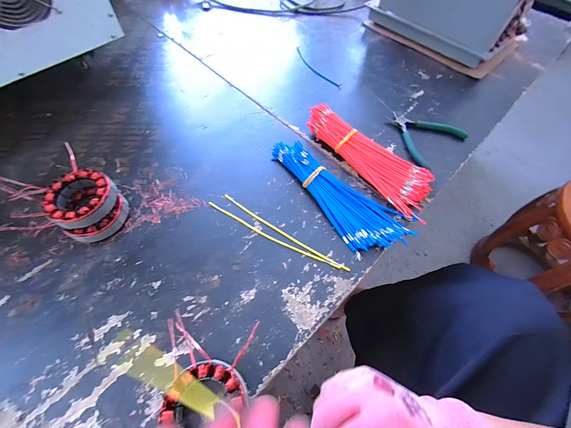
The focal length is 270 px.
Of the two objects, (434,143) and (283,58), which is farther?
(283,58)

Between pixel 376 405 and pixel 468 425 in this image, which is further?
pixel 468 425

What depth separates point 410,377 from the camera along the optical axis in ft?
1.357

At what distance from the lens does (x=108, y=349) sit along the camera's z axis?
32.7 cm

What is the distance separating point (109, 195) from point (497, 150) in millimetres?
1515

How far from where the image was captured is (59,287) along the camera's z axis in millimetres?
363

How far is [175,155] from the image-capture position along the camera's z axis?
491 millimetres

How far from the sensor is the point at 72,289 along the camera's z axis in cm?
36.3

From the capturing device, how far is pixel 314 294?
1.195ft

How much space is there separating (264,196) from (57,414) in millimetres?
364

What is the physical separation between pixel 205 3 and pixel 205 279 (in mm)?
810

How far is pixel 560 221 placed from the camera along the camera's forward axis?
0.668 meters

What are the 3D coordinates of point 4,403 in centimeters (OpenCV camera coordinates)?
(-31.2, 21.1, 29.5)

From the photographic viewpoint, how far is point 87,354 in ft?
1.062

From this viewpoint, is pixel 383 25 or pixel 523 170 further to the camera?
pixel 523 170

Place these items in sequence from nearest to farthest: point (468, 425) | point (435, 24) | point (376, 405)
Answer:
point (376, 405)
point (468, 425)
point (435, 24)

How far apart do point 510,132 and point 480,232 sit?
0.550 metres

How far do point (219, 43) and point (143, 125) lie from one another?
1.053ft

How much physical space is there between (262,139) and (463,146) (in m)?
0.397

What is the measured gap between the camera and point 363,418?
17.8 cm

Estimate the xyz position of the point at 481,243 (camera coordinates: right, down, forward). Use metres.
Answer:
(0.701, 0.105, 0.952)

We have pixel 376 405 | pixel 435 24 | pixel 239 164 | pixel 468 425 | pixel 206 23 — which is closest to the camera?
pixel 376 405

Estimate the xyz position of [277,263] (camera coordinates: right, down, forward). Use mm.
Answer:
(-11, 72, 387)
